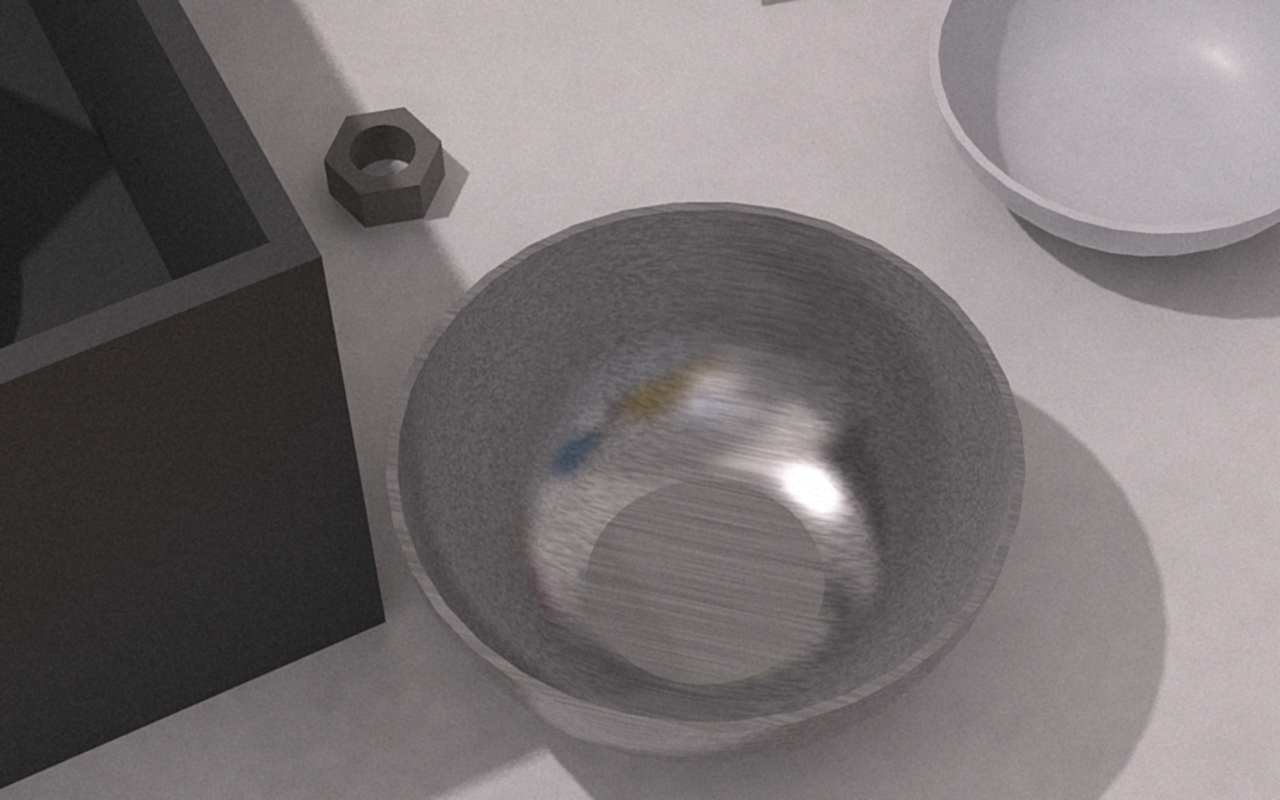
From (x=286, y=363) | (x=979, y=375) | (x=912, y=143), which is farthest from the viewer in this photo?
(x=912, y=143)

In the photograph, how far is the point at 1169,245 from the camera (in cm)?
86.7

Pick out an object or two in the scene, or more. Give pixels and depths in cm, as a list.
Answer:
- bowl (705, 479): 86.0 cm

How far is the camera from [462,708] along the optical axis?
2.699 feet

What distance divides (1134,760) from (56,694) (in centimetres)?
29.3

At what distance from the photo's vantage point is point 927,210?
3.021ft

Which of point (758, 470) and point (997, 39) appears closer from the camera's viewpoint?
point (758, 470)

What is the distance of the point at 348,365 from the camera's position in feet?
2.923

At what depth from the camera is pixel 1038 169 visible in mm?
924

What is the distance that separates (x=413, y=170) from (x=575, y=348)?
0.097 meters

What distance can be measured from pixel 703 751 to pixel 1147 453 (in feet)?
0.631

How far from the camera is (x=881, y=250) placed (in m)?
0.824

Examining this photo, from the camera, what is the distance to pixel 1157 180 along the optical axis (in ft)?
3.021

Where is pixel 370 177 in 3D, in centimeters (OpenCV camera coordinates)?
(-8.3, -6.9, 91.1)

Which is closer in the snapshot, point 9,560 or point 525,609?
point 9,560

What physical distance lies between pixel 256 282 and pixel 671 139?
0.883 ft

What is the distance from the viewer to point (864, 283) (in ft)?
2.739

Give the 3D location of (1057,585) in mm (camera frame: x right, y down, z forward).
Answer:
(119, 53, 842)
